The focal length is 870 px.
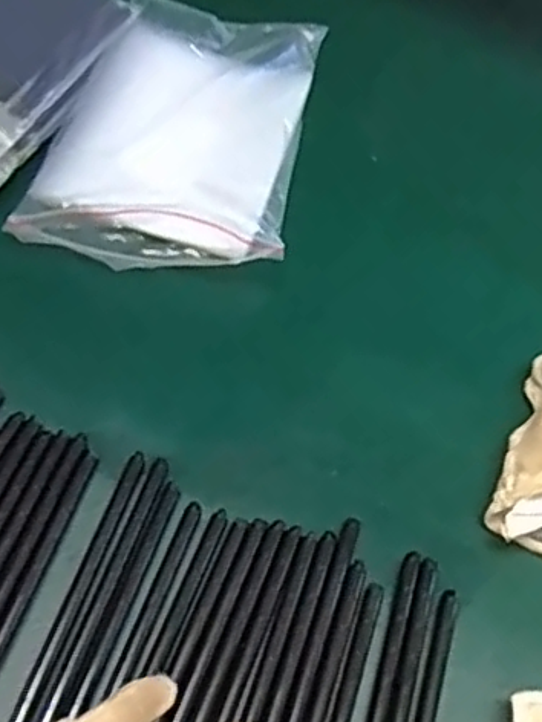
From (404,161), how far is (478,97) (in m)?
0.10

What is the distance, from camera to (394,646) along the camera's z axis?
0.38m

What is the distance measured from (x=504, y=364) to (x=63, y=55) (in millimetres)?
335

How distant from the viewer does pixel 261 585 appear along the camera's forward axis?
0.38 meters

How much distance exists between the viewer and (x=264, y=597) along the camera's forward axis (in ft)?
1.25

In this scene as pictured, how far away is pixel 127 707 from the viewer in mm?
335

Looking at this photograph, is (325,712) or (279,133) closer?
(325,712)

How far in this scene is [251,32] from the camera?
617 mm

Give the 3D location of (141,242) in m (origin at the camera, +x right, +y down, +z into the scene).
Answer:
(-0.075, -0.070, 0.503)

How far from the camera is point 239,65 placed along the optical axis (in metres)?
0.58

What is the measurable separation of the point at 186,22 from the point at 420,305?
0.27 metres

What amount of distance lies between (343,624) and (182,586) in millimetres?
70

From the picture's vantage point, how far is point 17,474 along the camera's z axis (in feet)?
1.31

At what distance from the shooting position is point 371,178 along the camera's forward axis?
56.4 cm

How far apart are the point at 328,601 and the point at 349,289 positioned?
187mm

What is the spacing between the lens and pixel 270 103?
56.7 cm

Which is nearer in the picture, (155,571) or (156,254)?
(155,571)

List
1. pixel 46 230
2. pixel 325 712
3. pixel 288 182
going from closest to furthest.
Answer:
pixel 325 712
pixel 46 230
pixel 288 182

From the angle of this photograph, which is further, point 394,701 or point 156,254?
point 156,254

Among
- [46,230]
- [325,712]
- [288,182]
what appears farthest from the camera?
[288,182]

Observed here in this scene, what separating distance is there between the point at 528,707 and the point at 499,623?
0.139ft

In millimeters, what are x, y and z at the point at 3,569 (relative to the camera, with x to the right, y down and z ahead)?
(-113, 88, 374)

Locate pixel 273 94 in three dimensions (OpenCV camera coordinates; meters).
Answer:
(0.001, -0.179, 0.572)
